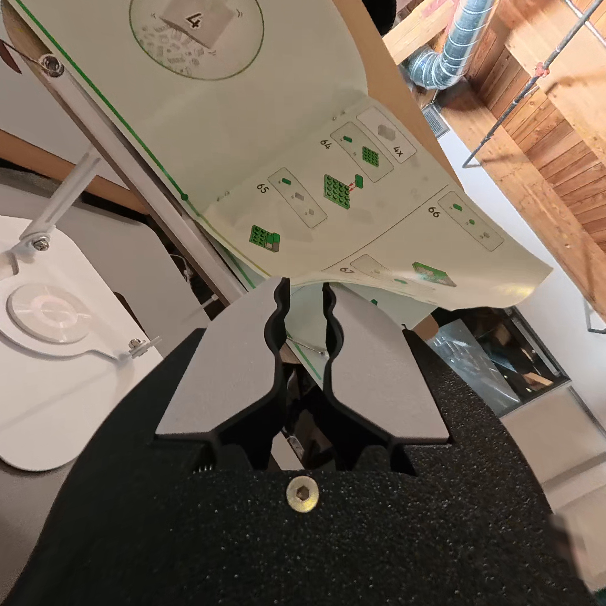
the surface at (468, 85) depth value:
328.4 centimetres
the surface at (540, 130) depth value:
285.2 centimetres
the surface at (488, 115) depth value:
325.5 centimetres
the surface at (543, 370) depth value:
335.9 centimetres
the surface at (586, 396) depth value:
322.9 centimetres
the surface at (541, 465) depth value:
337.5 centimetres
